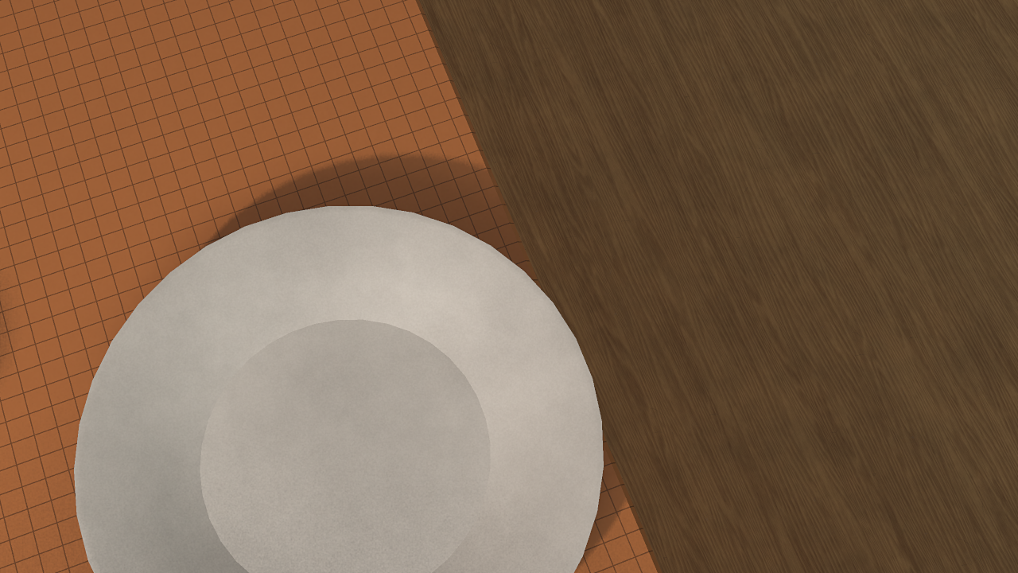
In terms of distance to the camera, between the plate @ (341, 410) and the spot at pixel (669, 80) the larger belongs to the spot at pixel (669, 80).
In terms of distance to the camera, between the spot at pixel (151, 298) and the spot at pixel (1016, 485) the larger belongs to the spot at pixel (1016, 485).
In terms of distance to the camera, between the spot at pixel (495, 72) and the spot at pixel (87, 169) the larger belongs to the spot at pixel (495, 72).
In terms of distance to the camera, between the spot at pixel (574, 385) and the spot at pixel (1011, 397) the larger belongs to the spot at pixel (1011, 397).
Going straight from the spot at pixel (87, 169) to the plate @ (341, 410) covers 158 mm.
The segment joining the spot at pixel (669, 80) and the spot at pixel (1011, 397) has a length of 455 mm.
